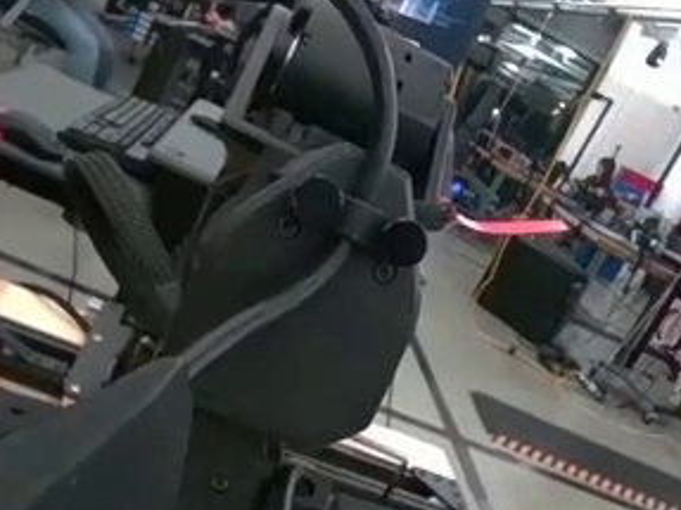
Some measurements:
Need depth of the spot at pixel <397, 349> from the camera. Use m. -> Along the camera's viewing axis, the spot at pixel <397, 349> is 0.21 m out.
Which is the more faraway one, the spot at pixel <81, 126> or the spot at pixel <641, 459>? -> Looking at the spot at pixel <81, 126> and the spot at pixel <641, 459>, the one further back is the spot at pixel <641, 459>.
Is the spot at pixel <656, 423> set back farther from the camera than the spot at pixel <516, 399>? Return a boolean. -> true
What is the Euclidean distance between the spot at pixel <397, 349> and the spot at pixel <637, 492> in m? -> From the spot at pixel <397, 349> to the spot at pixel <637, 492> it is 3.66 m.
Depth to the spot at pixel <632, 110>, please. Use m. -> The range from the camera to the spot at pixel <632, 110> is 5.22 m.
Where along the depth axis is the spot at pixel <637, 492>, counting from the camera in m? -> The camera sees the spot at pixel <637, 492> at a depth of 3.44 m.
